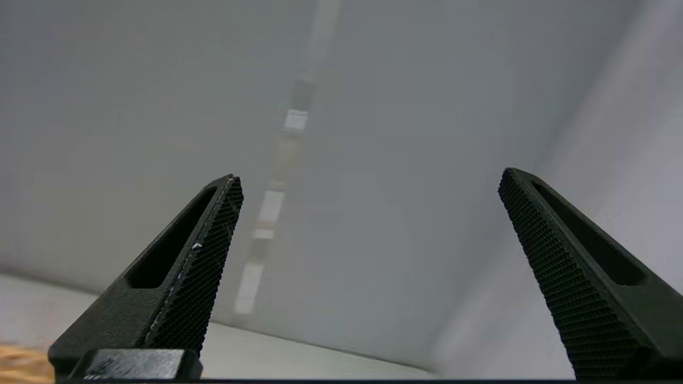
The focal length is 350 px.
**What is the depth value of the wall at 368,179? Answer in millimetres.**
About 535 millimetres

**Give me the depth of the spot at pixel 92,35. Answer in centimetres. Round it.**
About 44 centimetres

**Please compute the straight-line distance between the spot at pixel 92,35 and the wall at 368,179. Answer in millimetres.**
About 415 millimetres

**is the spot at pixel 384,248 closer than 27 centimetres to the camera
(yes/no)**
No

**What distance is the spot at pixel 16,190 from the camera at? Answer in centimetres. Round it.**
About 54 centimetres

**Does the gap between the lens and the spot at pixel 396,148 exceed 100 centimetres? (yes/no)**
No

